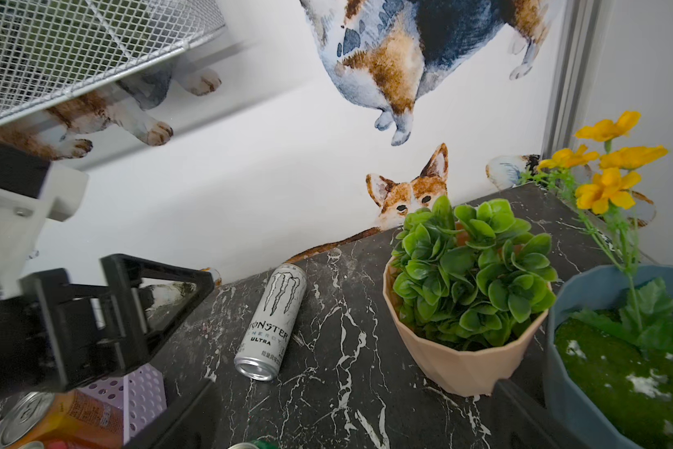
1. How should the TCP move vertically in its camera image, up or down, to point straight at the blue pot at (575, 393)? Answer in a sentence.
In the camera picture, the jaws need to travel toward the blue pot at (575, 393) by going down.
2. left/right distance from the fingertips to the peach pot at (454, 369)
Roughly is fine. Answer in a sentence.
The lateral shift required before the jaws line up with the peach pot at (454, 369) is 0.08 meters right.
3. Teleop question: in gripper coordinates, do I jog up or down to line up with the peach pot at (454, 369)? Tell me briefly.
The gripper should go down.
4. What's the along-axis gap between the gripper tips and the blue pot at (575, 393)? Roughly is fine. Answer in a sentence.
Along the tool axis, the blue pot at (575, 393) sits beyond the tool tip by 0.05 meters.
